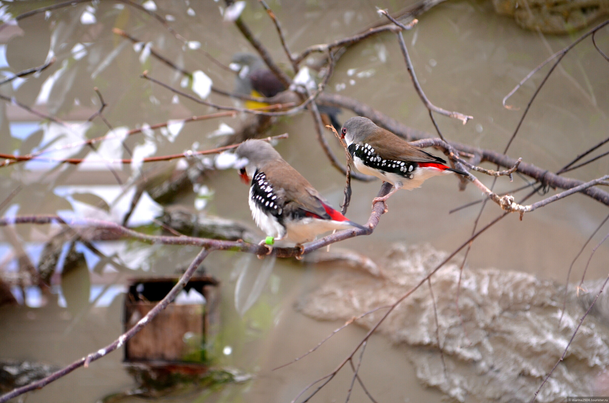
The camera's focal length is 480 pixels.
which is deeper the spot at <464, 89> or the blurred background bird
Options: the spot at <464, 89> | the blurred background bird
the blurred background bird
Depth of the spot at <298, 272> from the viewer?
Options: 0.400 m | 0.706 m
0.706 m
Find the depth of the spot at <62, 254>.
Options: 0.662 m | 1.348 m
0.662 m
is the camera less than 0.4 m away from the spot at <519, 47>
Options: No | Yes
No
